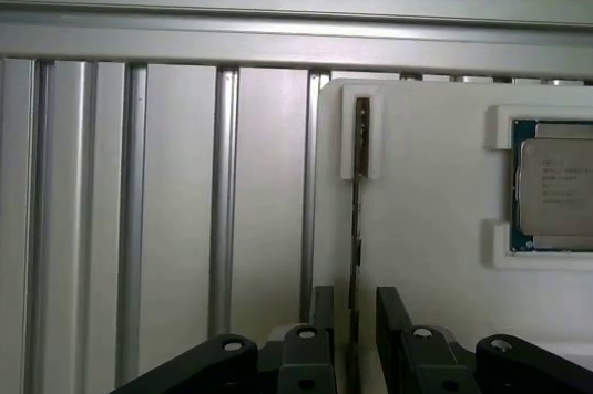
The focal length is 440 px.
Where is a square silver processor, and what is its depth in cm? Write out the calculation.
Position in the image: (572, 180)
Edge pixels: (571, 138), (571, 241)
Span in the image = 241 - 138 = 103 px
True span ≈ 4.0 cm
Distance from the camera = focal length * true span / span in the image = 440 * 4.0 / 103 = 17.1 cm
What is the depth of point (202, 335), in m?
0.187
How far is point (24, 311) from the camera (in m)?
0.185
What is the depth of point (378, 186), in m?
0.181
